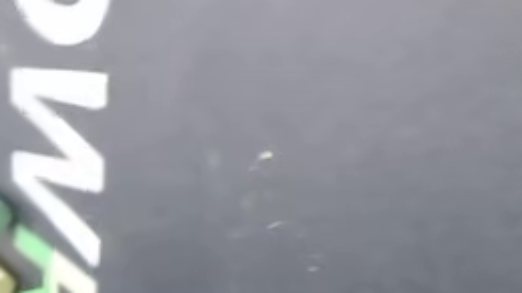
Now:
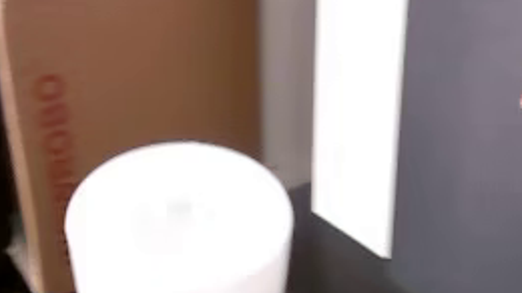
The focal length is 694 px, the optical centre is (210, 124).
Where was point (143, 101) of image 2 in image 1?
out of view
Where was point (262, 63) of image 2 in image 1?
out of view
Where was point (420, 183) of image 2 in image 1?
out of view
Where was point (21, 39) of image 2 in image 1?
out of view
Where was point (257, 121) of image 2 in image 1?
out of view
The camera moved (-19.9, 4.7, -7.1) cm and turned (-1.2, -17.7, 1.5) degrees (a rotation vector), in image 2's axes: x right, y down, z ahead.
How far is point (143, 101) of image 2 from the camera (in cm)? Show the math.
In image 1: out of view, so can't triangulate
Depth by eye ≈ 56.7 cm
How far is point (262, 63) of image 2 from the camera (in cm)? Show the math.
In image 1: out of view, so can't triangulate
Depth by eye ≈ 61.7 cm
